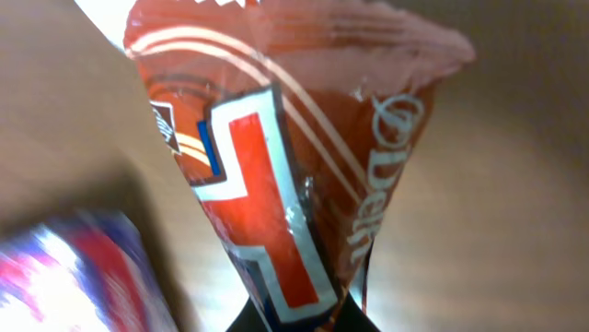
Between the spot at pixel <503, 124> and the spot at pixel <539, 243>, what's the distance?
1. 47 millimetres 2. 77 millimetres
2.
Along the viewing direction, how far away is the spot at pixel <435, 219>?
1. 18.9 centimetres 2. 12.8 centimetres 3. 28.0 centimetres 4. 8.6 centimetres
1.
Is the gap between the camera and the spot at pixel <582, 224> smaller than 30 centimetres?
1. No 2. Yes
2.
